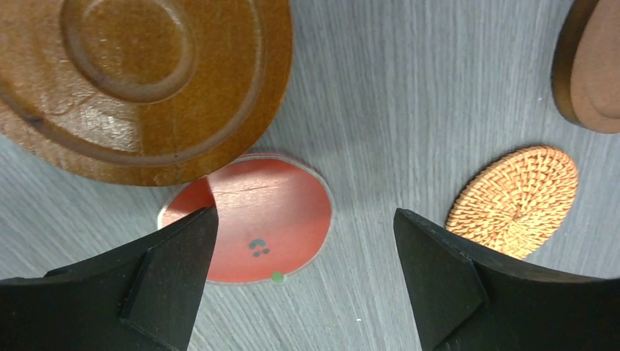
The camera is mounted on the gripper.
What depth would a depth sensor at the camera report for pixel [240, 221]?
159 millimeters

If I'm looking through this camera, how far away is pixel [379, 50]?
137 millimeters

which is deeper pixel [255, 116] or pixel [570, 213]
Pixel [570, 213]

the camera and pixel [402, 240] more than 100 millimeters apart?
Yes

What's the camera depth reading for pixel [377, 237]?
190 millimeters

Along the viewing direction, how far away is pixel [115, 107]?
114 millimeters

Please compute the straight-line distance between pixel [379, 50] and pixel [570, 213].
205 millimeters

